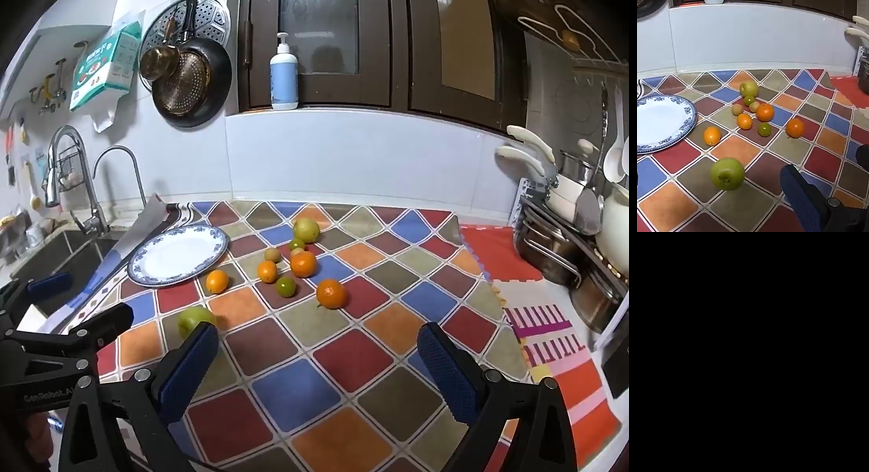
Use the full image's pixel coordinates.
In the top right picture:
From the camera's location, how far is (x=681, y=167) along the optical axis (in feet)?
0.861

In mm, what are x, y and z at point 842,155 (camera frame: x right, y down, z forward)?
(194, 80, 324)

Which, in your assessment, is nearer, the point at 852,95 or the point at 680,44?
the point at 680,44

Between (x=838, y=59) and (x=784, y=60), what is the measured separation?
264mm

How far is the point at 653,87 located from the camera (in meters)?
0.459

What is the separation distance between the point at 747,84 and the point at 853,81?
0.495 m

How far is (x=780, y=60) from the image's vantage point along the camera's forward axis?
565 mm

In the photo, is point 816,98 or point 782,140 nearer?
point 782,140

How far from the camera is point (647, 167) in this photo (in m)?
0.246

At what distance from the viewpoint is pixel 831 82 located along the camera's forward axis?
0.612m

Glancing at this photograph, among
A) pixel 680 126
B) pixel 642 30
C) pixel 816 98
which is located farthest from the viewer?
pixel 816 98

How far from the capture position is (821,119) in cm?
42.1

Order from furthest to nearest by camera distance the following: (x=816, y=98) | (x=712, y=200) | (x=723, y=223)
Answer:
(x=816, y=98) > (x=712, y=200) > (x=723, y=223)

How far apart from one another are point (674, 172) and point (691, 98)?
0.244m

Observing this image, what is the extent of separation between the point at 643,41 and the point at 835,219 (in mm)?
554

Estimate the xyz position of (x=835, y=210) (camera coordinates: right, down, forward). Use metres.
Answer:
(0.043, 0.043, 0.067)

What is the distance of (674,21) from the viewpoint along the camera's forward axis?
1.299 ft

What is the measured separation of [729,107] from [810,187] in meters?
0.357

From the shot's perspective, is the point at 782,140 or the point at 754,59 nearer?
the point at 782,140

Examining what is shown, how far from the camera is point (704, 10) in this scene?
40.5cm

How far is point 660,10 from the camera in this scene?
36.3 cm

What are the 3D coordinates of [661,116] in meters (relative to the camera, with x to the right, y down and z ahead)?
(-0.214, 0.000, 0.366)

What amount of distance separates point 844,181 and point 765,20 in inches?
18.43
